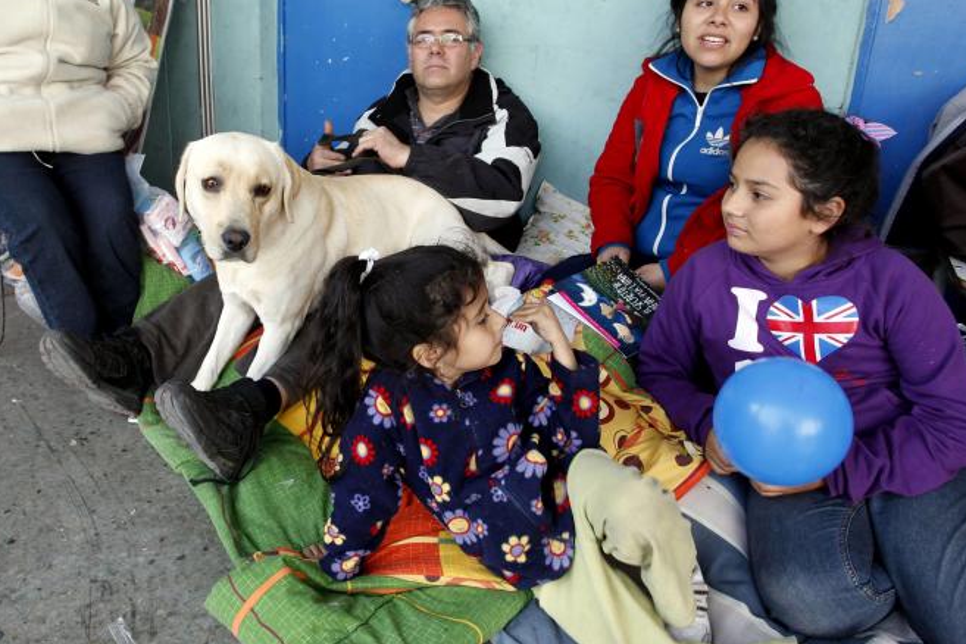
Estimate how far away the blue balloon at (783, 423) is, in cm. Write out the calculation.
Edges: (711, 420), (854, 420)
Real span ≈ 28.0 cm
Span in the image = 854 - 711 = 143 px
Focal length ≈ 750 px
Distance = focal length · real span / span in the image = 750 · 28.0 / 143 = 146.9 cm
